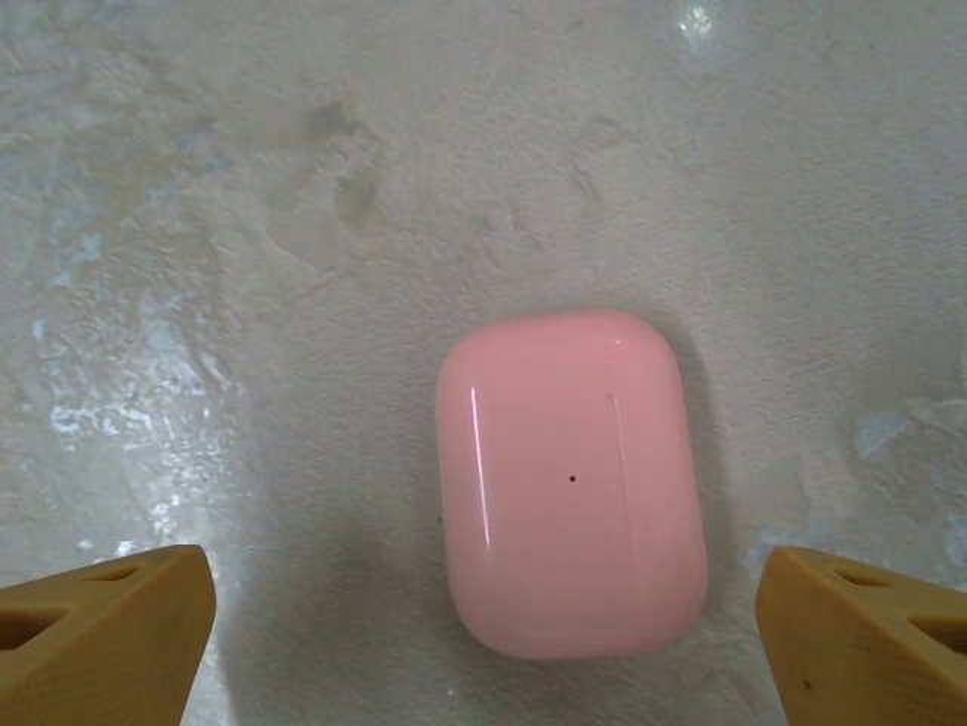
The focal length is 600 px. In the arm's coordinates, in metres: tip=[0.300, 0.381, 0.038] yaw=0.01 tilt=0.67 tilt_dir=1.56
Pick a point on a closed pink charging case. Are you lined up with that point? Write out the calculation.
Closed pink charging case: at (573, 484)
Where the gripper would land, going straight down: (484, 571)
Error right in the image: about 0.015 m
Error up in the image: about 0.014 m
Image right, in the arm's axes = (cos(yaw), sin(yaw)) = (cos(0.01), sin(0.01)) = (1.000, 0.010)
Image up, in the arm's axes = (-sin(yaw), cos(yaw)) = (-0.010, 1.000)
Move = error right * image right + error up * image up = 0.015 * (1.000, 0.010) + 0.014 * (-0.010, 1.000) = (0.015, 0.014) m
Goal = tip + move = (0.300, 0.381) + (0.015, 0.014) = (0.315, 0.395) m
Distance to move = sqrt(0.015^2 + 0.014^2) = 0.021 m
Lined up (within 0.02 m)? 0.021 >= 0.02, so no
